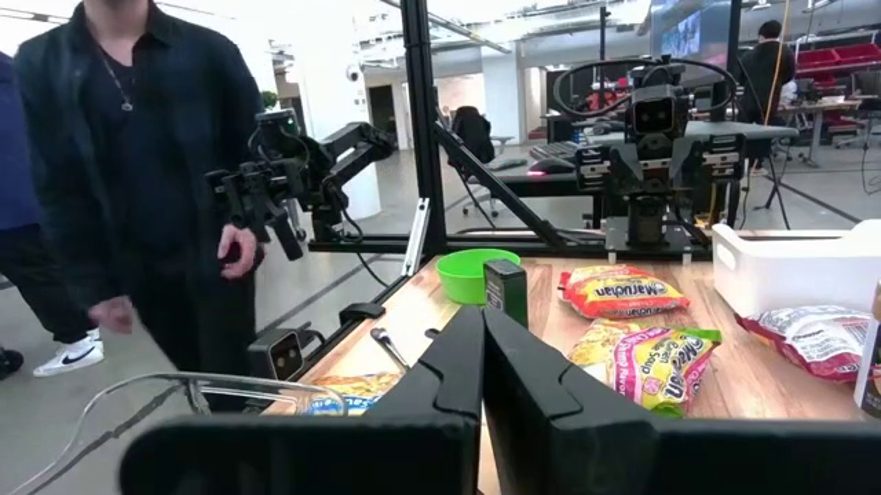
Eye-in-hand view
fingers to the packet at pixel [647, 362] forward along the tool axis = 21.4 cm
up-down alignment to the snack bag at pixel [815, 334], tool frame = down by 15.1 cm
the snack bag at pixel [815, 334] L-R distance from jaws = right by 31.9 cm
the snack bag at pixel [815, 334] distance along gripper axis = 24.5 cm
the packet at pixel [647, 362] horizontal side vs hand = right
